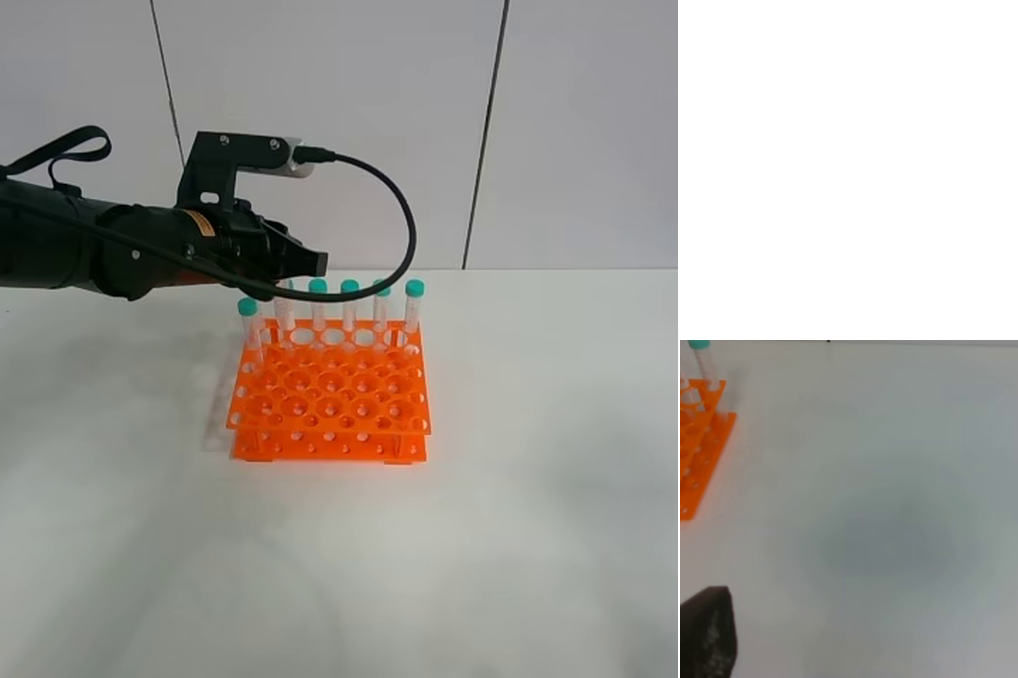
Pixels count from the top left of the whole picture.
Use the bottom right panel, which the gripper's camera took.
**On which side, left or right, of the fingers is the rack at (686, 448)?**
My answer: left.

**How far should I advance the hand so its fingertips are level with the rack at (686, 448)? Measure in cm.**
33.5 centimetres forward.

